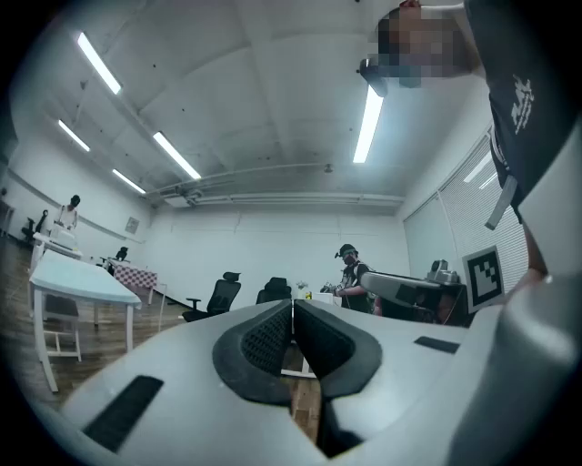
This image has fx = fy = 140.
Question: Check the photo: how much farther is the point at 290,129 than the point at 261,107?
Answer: 0.41 meters.

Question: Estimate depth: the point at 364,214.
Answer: 2.97 meters.

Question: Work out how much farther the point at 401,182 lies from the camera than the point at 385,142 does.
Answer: 0.45 meters.

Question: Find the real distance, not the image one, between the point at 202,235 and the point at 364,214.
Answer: 4.23 meters.

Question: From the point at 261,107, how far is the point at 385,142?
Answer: 2.47 meters.

